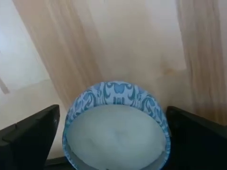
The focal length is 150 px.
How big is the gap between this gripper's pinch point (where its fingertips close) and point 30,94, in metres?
0.067

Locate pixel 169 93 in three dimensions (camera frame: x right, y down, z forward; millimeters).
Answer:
(38, 6, 110)

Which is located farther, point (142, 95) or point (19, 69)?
point (19, 69)

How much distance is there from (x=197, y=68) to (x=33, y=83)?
0.115m

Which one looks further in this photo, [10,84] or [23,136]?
[10,84]

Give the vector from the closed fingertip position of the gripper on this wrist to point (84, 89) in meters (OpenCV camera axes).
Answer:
(-0.023, -0.016, 0.005)

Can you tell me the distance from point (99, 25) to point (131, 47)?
0.024 metres

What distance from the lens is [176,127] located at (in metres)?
0.099

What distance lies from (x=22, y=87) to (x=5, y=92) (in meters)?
0.017

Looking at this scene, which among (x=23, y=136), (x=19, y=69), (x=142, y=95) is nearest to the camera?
(x=23, y=136)

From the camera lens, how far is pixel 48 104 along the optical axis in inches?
4.75

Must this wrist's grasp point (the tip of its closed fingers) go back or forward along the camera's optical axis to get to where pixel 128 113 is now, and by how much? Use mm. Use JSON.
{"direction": "back", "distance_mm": 19}

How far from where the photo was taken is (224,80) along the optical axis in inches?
4.09

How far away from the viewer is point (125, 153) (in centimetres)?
10.2

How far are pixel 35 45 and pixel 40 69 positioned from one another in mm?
18

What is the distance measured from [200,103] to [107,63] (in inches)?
2.77

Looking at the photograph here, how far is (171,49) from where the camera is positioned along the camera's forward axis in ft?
0.319

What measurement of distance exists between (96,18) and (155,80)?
0.055m

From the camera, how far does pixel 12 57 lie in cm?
10.4

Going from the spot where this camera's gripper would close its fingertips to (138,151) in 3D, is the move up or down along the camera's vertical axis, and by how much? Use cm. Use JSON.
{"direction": "down", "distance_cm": 2.4}

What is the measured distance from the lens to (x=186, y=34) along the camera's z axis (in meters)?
0.093

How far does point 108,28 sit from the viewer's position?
94mm

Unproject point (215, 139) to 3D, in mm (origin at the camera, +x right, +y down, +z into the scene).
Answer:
(45, 24, 72)

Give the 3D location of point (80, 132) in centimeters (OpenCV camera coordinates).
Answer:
(-2.1, 3.1, 9.6)

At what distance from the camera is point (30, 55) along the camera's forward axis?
103 millimetres

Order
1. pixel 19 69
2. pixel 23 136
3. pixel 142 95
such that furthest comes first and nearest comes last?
pixel 19 69, pixel 142 95, pixel 23 136

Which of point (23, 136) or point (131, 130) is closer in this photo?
point (23, 136)
